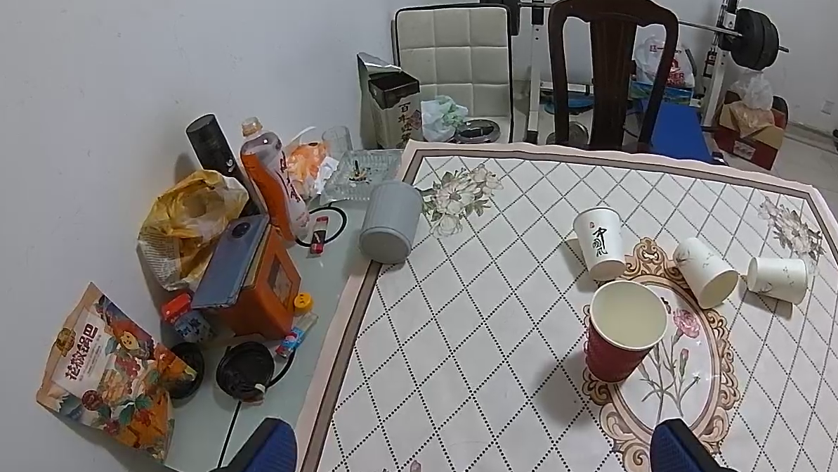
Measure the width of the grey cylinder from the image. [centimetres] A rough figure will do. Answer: 8
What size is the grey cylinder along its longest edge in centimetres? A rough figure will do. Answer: 12
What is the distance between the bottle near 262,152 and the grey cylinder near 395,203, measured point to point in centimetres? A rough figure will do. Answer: 22
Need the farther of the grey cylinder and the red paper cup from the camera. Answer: grey cylinder
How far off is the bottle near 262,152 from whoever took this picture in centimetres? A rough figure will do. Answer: 56
